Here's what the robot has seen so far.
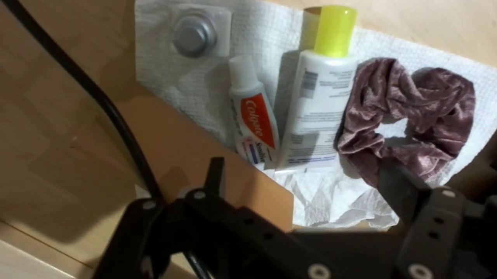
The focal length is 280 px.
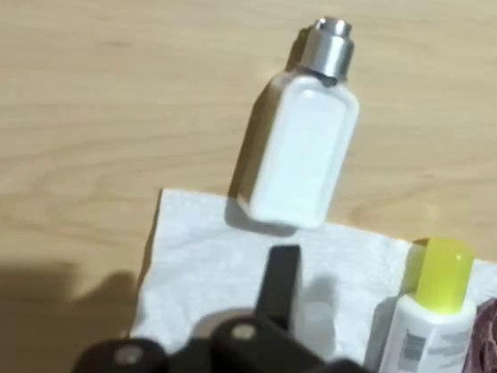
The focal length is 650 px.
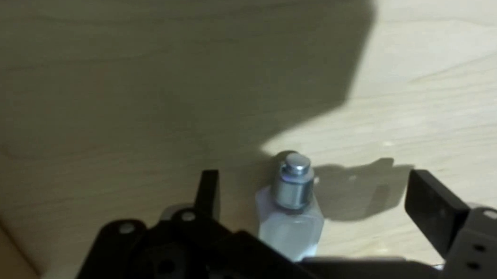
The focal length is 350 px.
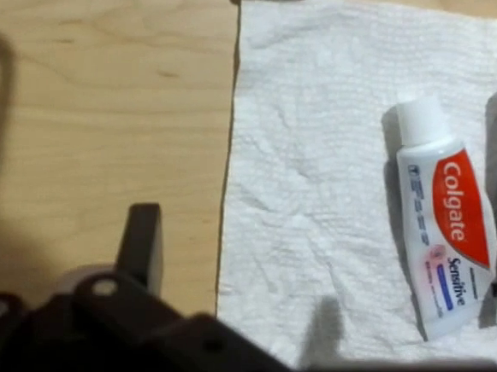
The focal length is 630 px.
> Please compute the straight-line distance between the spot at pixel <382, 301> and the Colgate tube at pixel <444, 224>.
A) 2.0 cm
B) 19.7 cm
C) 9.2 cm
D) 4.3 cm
D) 4.3 cm
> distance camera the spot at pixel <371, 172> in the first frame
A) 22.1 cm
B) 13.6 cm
A) 22.1 cm
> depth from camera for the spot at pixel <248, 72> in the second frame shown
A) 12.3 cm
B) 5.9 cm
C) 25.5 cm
C) 25.5 cm
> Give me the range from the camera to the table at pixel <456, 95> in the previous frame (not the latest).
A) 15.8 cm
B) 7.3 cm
A) 15.8 cm
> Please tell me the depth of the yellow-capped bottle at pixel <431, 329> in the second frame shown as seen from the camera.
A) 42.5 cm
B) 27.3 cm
B) 27.3 cm
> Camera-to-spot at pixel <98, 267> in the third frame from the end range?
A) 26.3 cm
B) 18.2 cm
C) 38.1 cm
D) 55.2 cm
A) 26.3 cm
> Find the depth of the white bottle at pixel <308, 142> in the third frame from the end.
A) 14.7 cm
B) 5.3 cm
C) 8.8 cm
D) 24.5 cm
D) 24.5 cm
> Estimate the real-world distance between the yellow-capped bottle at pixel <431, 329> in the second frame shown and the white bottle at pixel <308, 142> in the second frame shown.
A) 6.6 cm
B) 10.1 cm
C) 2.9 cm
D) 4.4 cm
B) 10.1 cm
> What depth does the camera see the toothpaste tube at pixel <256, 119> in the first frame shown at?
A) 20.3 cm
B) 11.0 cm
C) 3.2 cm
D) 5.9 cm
A) 20.3 cm
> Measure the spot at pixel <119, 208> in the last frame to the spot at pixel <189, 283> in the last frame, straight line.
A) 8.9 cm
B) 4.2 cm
B) 4.2 cm
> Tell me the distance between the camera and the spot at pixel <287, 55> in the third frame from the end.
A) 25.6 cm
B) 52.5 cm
A) 25.6 cm
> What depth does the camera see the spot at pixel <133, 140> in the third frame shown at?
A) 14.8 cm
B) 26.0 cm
A) 14.8 cm
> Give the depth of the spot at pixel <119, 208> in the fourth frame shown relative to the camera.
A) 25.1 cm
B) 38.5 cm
A) 25.1 cm
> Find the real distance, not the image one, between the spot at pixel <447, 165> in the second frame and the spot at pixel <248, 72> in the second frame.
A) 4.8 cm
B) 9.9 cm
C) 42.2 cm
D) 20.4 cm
B) 9.9 cm
